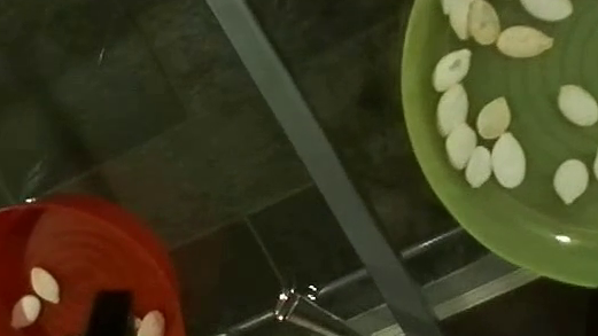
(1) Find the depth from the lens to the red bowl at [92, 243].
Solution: approximately 389 mm
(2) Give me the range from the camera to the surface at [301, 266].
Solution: approximately 411 mm
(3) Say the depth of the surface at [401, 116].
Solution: approximately 383 mm
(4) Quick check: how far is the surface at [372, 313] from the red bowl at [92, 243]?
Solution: approximately 140 mm
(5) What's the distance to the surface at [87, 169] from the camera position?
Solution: approximately 405 mm
